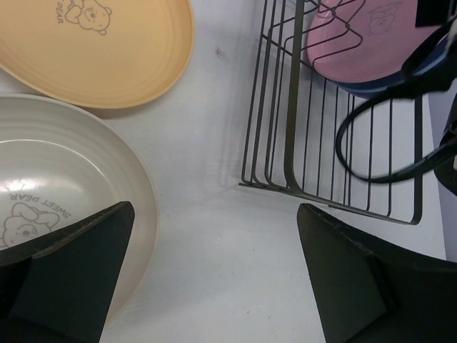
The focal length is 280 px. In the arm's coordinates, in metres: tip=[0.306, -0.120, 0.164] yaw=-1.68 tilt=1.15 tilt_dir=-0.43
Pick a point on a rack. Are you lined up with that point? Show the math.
Rack: at (315, 171)
Going straight down, the gripper lands at: (134, 213)
Error right in the image ≈ 0.264 m
Error up in the image ≈ 0.068 m
Image right, in the arm's axes = (cos(yaw), sin(yaw)) = (cos(-1.68), sin(-1.68)) = (-0.109, -0.994)
Image up, in the arm's axes = (-sin(yaw), cos(yaw)) = (0.994, -0.109)
Move = error right * image right + error up * image up = 0.264 * (-0.109, -0.994) + 0.068 * (0.994, -0.109) = (0.039, -0.270) m
New position = tip + move = (0.306, -0.120) + (0.039, -0.270) = (0.345, -0.390) m
Distance to move = sqrt(0.039^2 + (-0.270)^2) = 0.273 m
Lined up (within 0.02 m)? 0.273 >= 0.02, so no
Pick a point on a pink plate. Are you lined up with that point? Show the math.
Pink plate: at (345, 56)
Going straight down, the gripper lands at: (134, 213)
Error right in the image ≈ 0.250 m
Error up in the image ≈ 0.216 m
Image right, in the arm's axes = (cos(yaw), sin(yaw)) = (cos(-1.68), sin(-1.68)) = (-0.109, -0.994)
Image up, in the arm's axes = (-sin(yaw), cos(yaw)) = (0.994, -0.109)
Move = error right * image right + error up * image up = 0.250 * (-0.109, -0.994) + 0.216 * (0.994, -0.109) = (0.187, -0.272) m
New position = tip + move = (0.306, -0.120) + (0.187, -0.272) = (0.493, -0.392) m
Distance to move = sqrt(0.187^2 + (-0.272)^2) = 0.330 m
Lined up (within 0.02 m)? 0.330 >= 0.02, so no
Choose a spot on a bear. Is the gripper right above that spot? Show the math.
Bear: at (88, 13)
Going straight down, the gripper lands at: (134, 213)
Error right in the image ≈ -0.056 m
Error up in the image ≈ 0.184 m
Image right, in the arm's axes = (cos(yaw), sin(yaw)) = (cos(-1.68), sin(-1.68)) = (-0.109, -0.994)
Image up, in the arm's axes = (-sin(yaw), cos(yaw)) = (0.994, -0.109)
Move = error right * image right + error up * image up = -0.056 * (-0.109, -0.994) + 0.184 * (0.994, -0.109) = (0.189, 0.036) m
New position = tip + move = (0.306, -0.120) + (0.189, 0.036) = (0.495, -0.084) m
Distance to move = sqrt(0.189^2 + 0.036^2) = 0.192 m
Lined up (within 0.02 m)? 0.192 >= 0.02, so no
